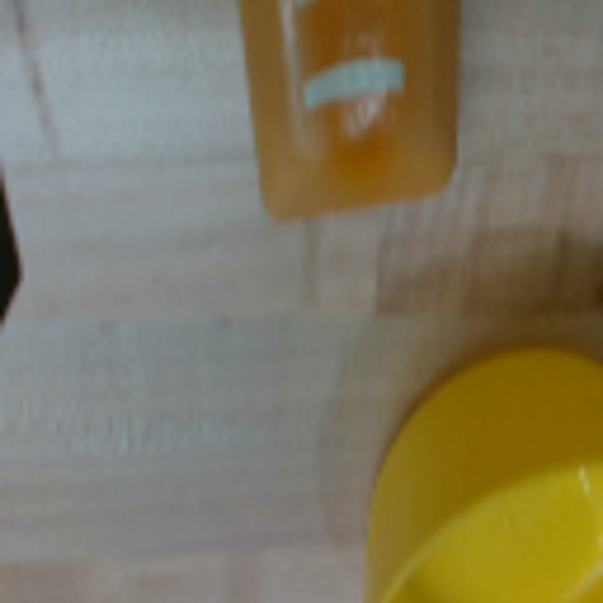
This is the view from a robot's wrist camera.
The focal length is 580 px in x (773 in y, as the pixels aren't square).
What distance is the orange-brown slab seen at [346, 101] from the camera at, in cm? 11.3 centimeters.
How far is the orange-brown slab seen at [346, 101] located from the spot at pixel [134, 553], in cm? 14.5 centimeters.
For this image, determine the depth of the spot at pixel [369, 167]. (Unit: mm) 123 millimeters.
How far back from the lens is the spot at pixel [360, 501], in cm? 19.3 centimeters.
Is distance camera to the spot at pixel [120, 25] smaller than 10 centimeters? Nope.
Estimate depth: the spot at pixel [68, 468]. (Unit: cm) 18.4 centimeters.
